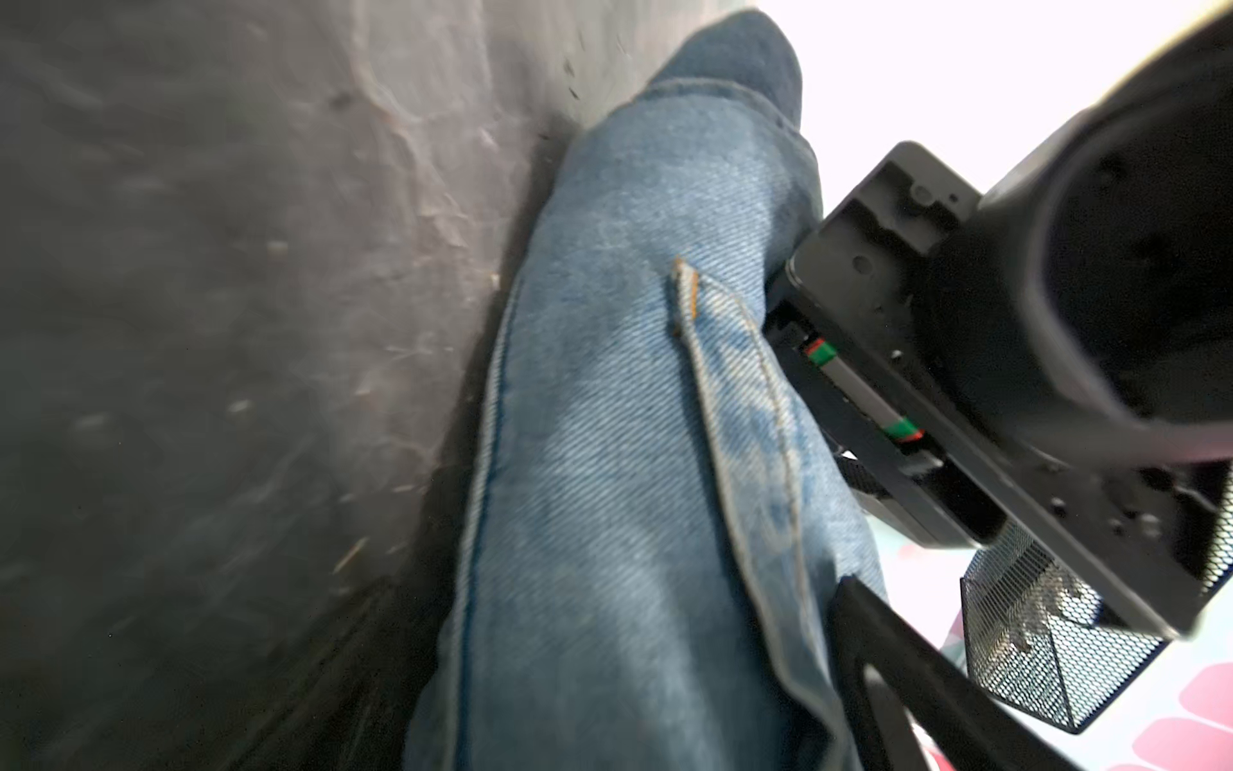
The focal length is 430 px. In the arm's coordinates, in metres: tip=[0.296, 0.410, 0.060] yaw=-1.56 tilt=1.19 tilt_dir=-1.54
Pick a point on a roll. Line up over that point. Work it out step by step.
Roll: pixel (634, 468)
Spot straight below the gripper: (441, 557)
Gap right in the picture ≈ -0.002 m
Gap up in the picture ≈ 0.042 m
Picture right, in the arm's axes = (cos(yaw), sin(yaw)) = (cos(-1.56), sin(-1.56)) = (0.011, -1.000)
Picture up, in the arm's axes = (-sin(yaw), cos(yaw)) = (1.000, 0.011)
Move = gap right · picture right + gap up · picture up = -0.002 · (0.011, -1.000) + 0.042 · (1.000, 0.011) = (0.042, 0.002) m
Target = tip + move = (0.296, 0.410) + (0.042, 0.002) = (0.338, 0.412) m
Distance to move = √(0.042² + 0.002²) = 0.042 m
Lined up already (within 0.02 m)? 0.042 ≥ 0.02, so no
